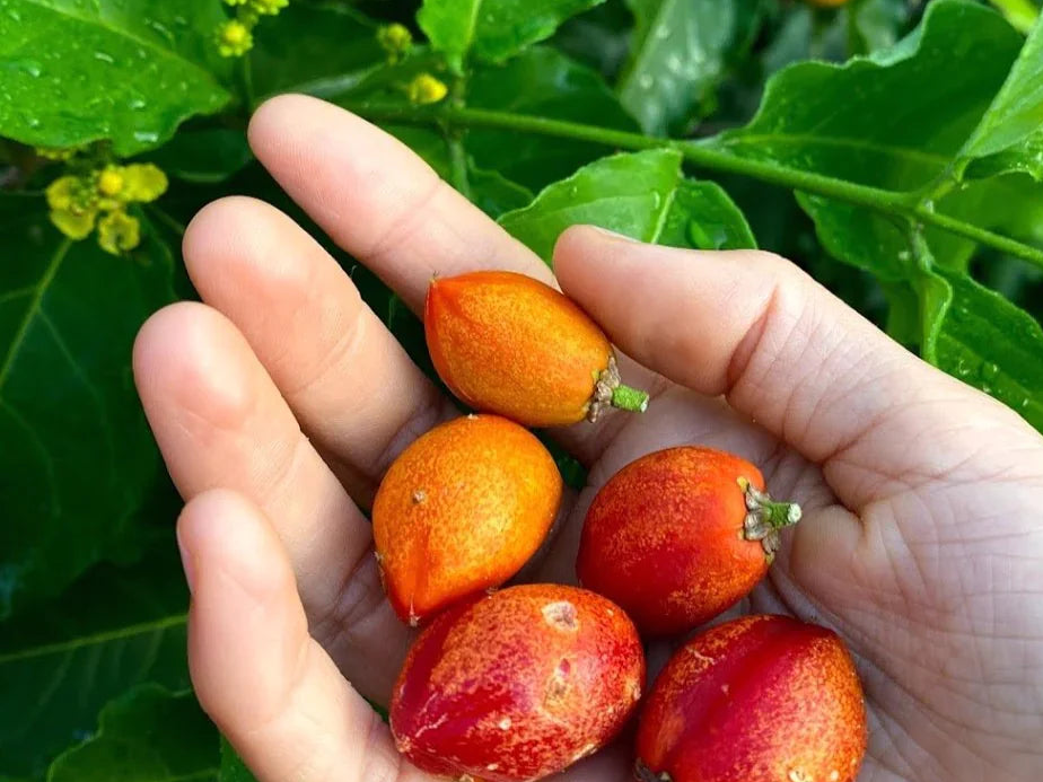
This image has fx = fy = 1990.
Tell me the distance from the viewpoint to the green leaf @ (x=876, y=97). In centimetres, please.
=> Maybe 30.1 cm.
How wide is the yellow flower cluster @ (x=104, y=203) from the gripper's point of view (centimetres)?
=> Roughly 1.7 cm.
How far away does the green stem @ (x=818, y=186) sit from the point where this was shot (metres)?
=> 0.283 m, roughly.
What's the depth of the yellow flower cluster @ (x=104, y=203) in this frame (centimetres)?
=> Estimated at 27.8 cm.
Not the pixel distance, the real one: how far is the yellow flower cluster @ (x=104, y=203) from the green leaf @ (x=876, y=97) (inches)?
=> Roughly 4.5 in.
